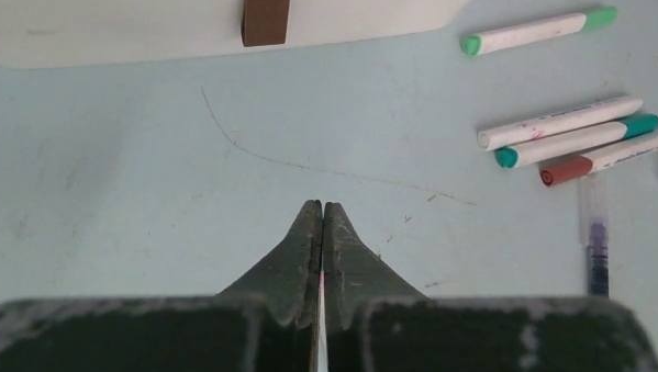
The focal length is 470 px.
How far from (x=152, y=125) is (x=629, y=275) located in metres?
0.293

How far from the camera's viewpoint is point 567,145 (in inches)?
11.29

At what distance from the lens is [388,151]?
0.874ft

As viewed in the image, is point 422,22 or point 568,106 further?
point 568,106

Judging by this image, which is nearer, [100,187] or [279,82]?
[100,187]

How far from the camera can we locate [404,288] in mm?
87

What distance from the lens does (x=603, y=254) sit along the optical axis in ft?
0.931

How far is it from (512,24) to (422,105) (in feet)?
0.303

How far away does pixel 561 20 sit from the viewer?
302mm

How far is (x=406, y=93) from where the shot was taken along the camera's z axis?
0.276 m

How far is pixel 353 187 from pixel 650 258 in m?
0.198

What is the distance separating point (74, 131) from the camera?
0.229 meters

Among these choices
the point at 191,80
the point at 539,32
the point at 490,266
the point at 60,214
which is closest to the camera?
the point at 60,214

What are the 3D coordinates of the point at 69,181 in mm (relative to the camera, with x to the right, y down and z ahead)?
(-124, -2, 224)

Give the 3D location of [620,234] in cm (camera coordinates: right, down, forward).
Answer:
(18.2, 3.0, 29.4)

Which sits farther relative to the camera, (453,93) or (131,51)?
(453,93)

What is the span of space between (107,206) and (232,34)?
104 mm

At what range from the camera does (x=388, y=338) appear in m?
0.034

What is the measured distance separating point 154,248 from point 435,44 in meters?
0.199

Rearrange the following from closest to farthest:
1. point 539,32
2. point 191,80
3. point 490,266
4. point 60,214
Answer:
point 60,214 < point 191,80 < point 490,266 < point 539,32

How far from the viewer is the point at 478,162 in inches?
10.99

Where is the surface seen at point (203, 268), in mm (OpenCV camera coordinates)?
(-61, 40, 232)

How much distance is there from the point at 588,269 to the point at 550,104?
10.4cm
